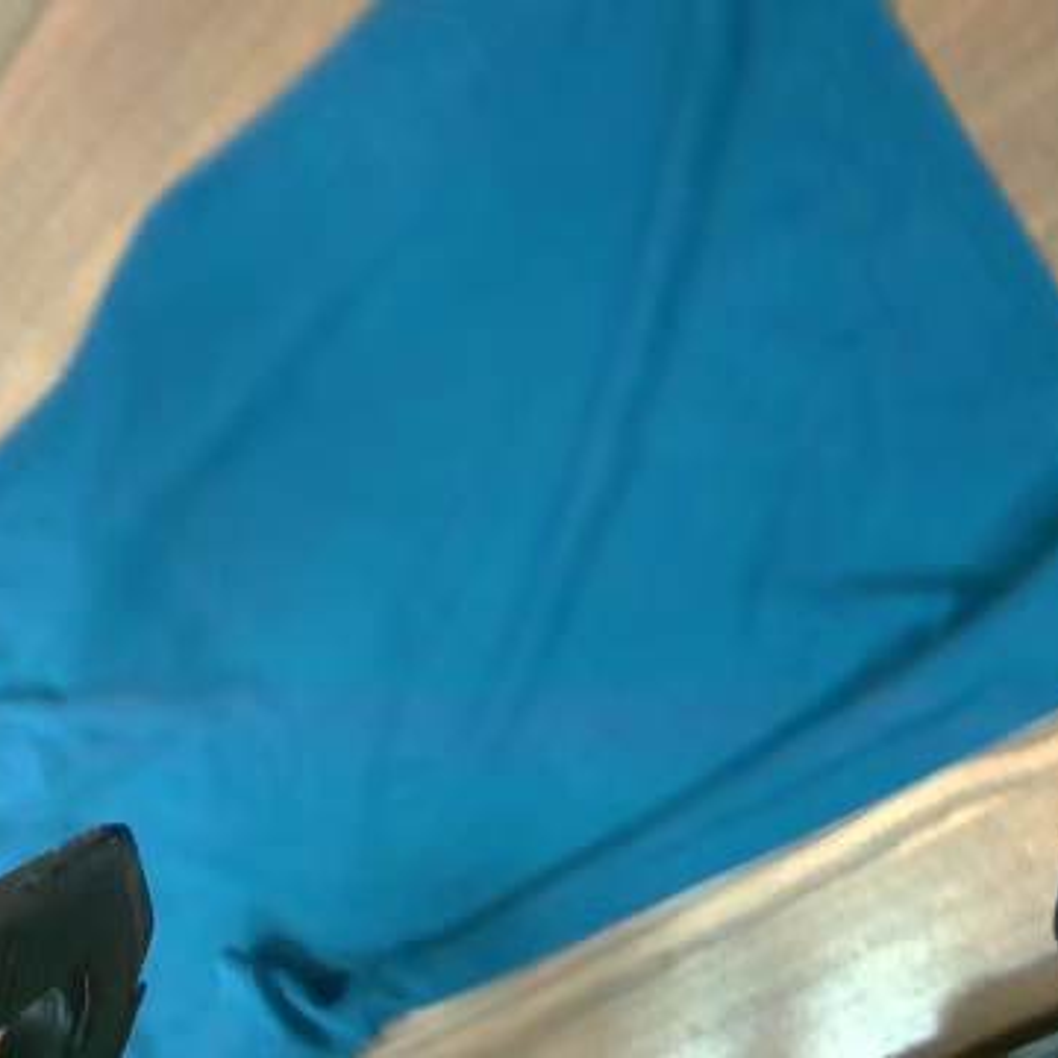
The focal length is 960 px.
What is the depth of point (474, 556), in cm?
47.8
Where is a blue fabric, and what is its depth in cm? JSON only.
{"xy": [583, 495], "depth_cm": 45.3}
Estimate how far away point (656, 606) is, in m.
0.442
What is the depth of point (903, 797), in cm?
40.6
